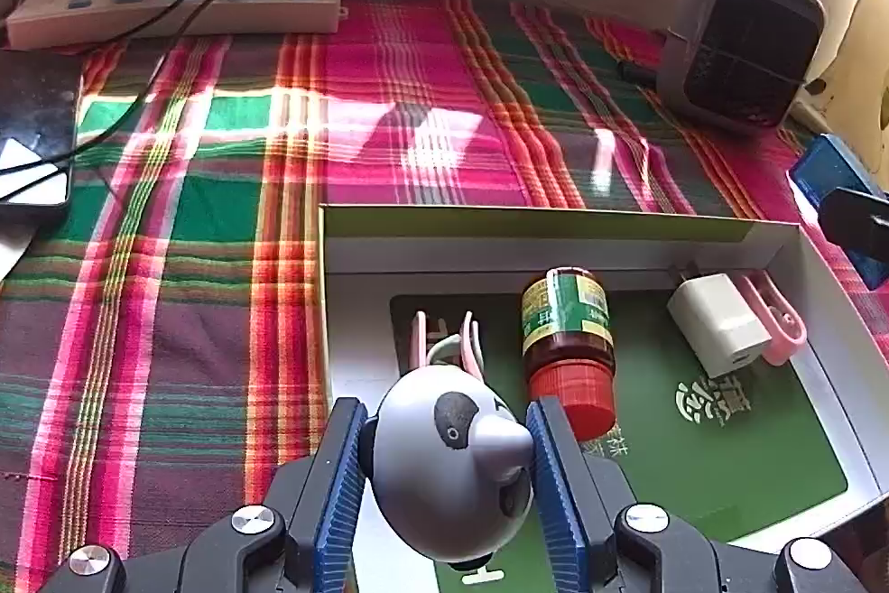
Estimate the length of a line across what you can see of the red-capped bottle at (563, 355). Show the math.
Actual size ~ 3.0 cm
Edges: (523, 359), (613, 351)
Size in pixels = sqrt((613 - 523)**2 + (359 - 351)**2) = 90 px
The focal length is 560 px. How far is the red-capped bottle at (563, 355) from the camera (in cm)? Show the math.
Depth = focal length * actual size / size in pixels = 560 * 3.0 / 90 = 18.7 cm
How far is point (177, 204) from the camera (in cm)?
22.2
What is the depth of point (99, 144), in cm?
23.8
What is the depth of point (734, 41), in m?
0.329
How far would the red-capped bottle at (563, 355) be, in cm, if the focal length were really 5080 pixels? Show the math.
Depth = focal length * actual size / size in pixels = 5080 * 3.0 / 90 = 169.3 cm
